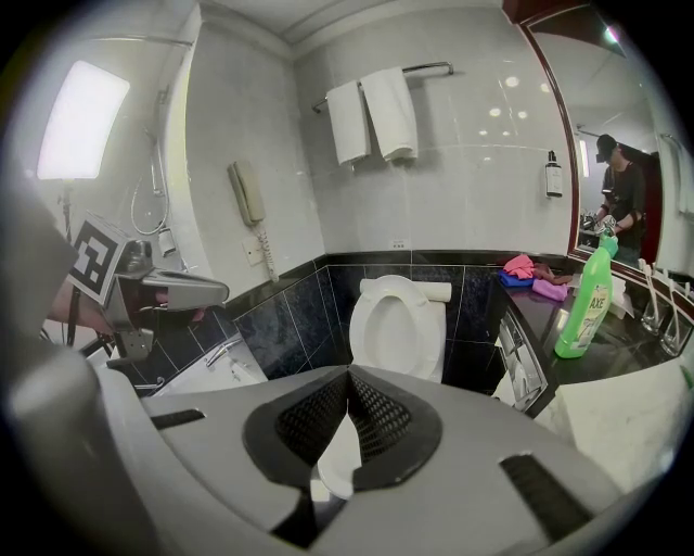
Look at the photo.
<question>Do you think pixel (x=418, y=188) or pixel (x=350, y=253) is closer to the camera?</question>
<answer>Pixel (x=418, y=188).</answer>
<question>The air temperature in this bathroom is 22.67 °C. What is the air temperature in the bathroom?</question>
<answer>22.67 °C</answer>
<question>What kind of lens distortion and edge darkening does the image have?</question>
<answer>Fisheye curvature with dark corners</answer>
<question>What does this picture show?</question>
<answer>A wide-angle view from a gripper shows a tiled bathroom with a toilet, hanging towels, a wall phone and a counter beside a mirror.</answer>
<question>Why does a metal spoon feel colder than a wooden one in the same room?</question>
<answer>Metal conducts heat away from your hand faster than wood does.</answer>
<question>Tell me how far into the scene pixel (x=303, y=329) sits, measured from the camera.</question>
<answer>Around 776mm.</answer>
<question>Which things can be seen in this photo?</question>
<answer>A toilet, white towels on a rail, a wall phone, a green bottle, folded cloths, a mirror and a shower hose.</answer>
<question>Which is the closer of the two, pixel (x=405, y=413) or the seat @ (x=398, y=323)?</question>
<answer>Pixel (x=405, y=413).</answer>
